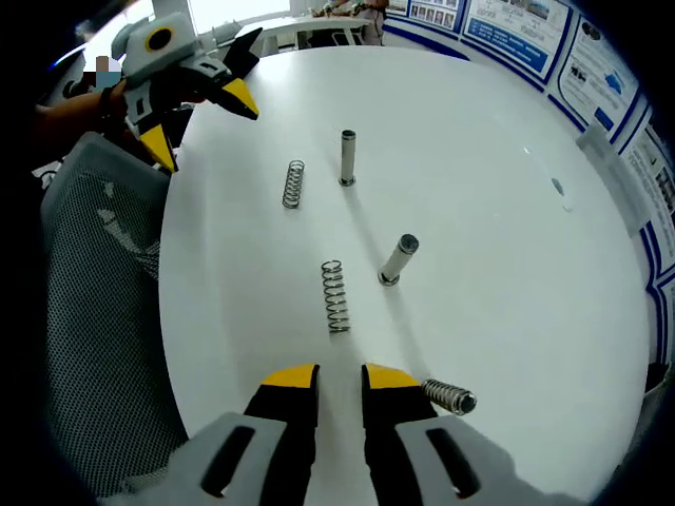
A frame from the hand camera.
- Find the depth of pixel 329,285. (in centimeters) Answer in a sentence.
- The camera sees pixel 329,285 at a depth of 16.9 cm.
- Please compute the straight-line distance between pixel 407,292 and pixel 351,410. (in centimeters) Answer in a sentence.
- A straight line from pixel 407,292 to pixel 351,410 would be 9.9 cm long.
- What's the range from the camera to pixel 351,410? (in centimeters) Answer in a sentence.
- From the lens, pixel 351,410 is about 13.2 cm away.
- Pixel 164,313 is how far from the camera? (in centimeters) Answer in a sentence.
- From the lens, pixel 164,313 is about 15.5 cm away.
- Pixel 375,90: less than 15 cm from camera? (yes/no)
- No
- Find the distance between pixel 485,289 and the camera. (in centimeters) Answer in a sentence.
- Along the camera's viewing axis, pixel 485,289 is 16.8 cm out.
